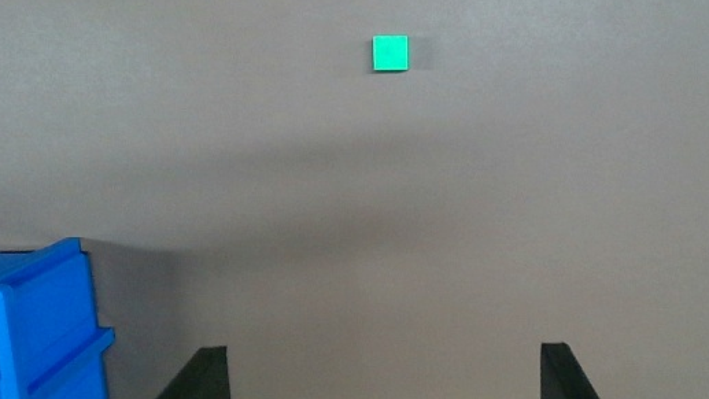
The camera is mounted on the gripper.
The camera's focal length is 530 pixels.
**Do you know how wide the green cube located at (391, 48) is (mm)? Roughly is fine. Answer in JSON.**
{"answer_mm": 36}

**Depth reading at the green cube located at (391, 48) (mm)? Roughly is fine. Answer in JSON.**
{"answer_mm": 554}

